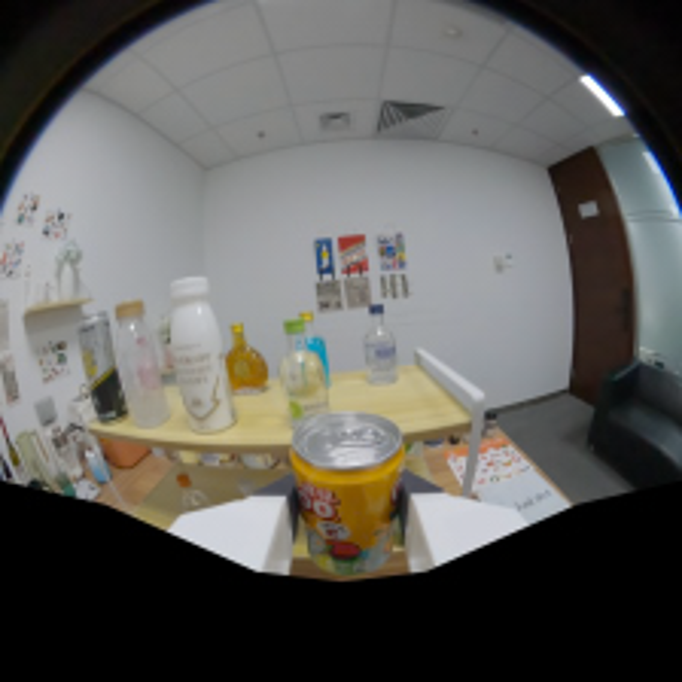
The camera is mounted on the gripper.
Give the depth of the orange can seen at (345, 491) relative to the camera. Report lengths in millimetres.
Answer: 84 mm or so.
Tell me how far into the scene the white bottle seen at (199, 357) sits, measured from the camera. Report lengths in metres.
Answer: It's roughly 0.213 m from the lens.
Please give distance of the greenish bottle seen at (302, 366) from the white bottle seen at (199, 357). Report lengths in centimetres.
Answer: The distance is about 9.5 cm.
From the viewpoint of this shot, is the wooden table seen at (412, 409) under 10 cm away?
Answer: no
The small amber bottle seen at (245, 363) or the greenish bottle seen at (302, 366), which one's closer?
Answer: The greenish bottle is nearer.
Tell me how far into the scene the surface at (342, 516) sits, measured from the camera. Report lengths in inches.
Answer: 3.4 in, roughly.
